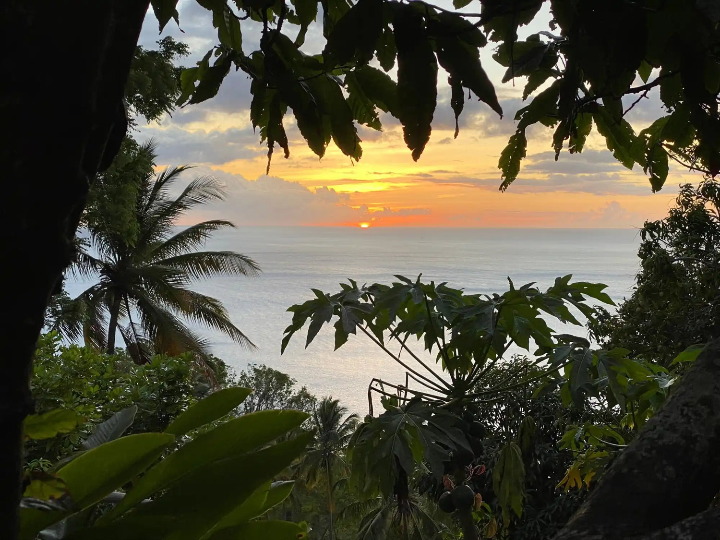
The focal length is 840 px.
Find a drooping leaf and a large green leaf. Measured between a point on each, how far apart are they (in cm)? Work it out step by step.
Drooping leaf: at (414, 79), depth ≈ 155.7 cm
Large green leaf: at (211, 450), depth ≈ 156.0 cm
Gap in the image plane ≈ 78.5 cm
Depth gap = 156.0 − 155.7 = 0.3 cm
Distance = √(gap in the image plane² + depth gap²) = √(78.5² + 0.3²) = 78.5 cm
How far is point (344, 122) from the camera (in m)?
1.650
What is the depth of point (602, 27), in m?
1.569
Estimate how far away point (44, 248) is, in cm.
145.6
